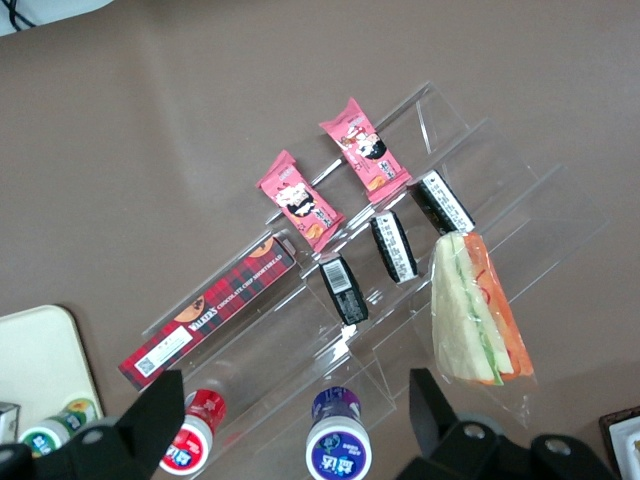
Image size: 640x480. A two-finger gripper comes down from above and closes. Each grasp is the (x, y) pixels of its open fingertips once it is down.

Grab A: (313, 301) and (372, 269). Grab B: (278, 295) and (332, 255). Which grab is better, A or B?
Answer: A

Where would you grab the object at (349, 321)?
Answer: [[321, 294], [364, 276]]

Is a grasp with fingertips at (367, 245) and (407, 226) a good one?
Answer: Yes

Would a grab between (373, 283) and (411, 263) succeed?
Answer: No

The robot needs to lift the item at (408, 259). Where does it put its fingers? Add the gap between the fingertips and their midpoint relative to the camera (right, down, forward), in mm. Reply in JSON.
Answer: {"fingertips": [[370, 251], [407, 227]], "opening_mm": 48, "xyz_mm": [71, -1, 424]}

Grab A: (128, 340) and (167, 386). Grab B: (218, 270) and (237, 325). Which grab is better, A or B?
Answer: B

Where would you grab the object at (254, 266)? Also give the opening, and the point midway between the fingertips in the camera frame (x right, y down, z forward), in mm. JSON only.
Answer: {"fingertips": [[197, 289], [230, 328]], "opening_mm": 62, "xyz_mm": [-133, 83, 463]}

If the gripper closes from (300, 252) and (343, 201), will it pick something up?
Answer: No

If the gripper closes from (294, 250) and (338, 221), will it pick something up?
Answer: No

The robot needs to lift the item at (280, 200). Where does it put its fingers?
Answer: [[271, 205], [306, 172]]

